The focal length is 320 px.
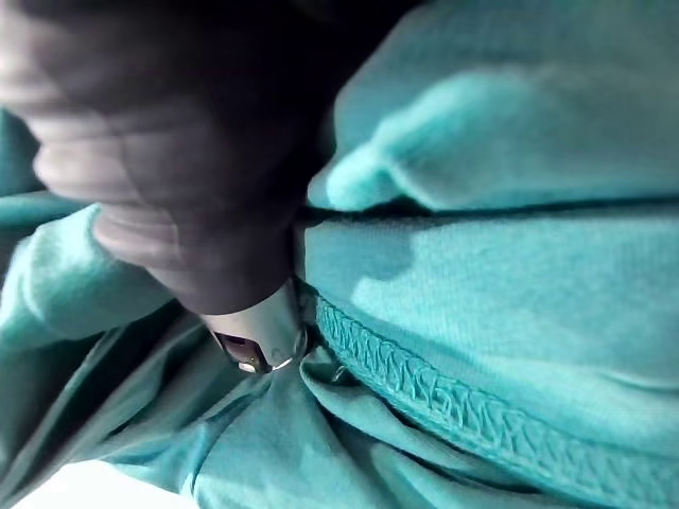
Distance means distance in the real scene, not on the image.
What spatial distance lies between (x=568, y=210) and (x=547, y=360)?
0.091 feet

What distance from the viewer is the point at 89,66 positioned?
0.06 m

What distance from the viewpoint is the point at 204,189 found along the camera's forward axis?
0.255 feet

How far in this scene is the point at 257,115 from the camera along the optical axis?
7.3 cm

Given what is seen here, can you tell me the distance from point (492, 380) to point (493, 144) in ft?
0.16

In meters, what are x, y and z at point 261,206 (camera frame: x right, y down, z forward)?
(-0.018, -0.017, 0.086)

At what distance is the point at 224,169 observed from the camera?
7.5 cm

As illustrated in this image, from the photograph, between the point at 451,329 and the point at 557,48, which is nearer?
the point at 557,48

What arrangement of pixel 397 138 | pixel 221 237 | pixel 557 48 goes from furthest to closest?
pixel 221 237, pixel 397 138, pixel 557 48

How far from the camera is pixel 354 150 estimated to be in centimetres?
7.1

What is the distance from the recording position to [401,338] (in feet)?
0.26

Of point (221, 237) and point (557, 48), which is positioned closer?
point (557, 48)

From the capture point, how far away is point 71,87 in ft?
0.21

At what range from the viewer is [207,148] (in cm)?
7.2

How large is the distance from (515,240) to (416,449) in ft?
0.21

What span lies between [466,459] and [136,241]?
10.9 centimetres

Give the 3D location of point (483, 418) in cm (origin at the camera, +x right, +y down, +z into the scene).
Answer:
(3.5, 3.4, 7.3)

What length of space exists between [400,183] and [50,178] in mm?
91

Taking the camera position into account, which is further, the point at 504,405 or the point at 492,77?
the point at 504,405

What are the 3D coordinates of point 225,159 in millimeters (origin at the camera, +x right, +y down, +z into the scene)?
(-24, -25, 73)

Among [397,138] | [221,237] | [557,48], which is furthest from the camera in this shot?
[221,237]

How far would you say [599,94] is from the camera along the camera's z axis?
4.5 cm
